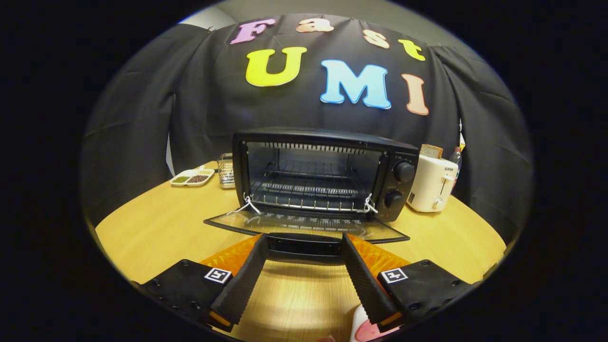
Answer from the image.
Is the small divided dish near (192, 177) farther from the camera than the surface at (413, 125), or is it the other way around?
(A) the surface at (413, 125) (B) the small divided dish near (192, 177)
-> A
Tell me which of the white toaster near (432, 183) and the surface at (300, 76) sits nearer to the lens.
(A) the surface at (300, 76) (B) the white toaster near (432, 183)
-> B
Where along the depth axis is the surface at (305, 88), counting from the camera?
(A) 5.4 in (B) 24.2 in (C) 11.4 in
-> B
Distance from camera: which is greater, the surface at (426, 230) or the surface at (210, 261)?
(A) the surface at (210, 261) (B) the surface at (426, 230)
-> B
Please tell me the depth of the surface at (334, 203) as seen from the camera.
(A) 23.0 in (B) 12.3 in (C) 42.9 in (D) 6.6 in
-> B
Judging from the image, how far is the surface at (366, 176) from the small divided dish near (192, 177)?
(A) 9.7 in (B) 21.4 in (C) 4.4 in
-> B
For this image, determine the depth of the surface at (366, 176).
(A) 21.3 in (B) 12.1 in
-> B
